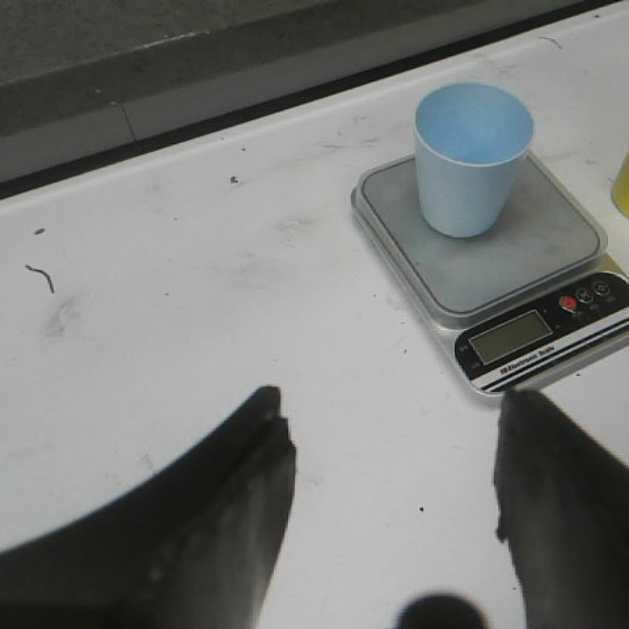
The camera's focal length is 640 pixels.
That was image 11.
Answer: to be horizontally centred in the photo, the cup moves left.
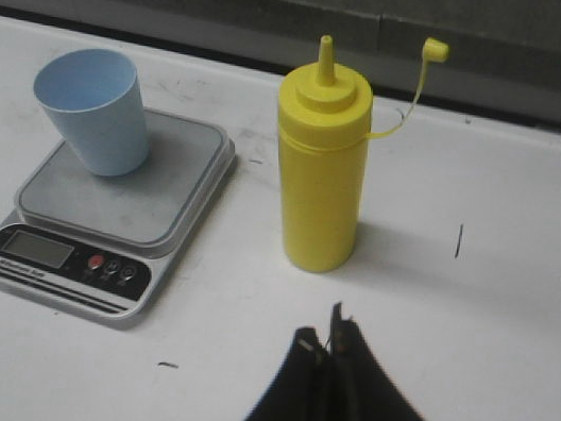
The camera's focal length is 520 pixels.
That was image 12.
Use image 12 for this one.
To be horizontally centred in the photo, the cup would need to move right.
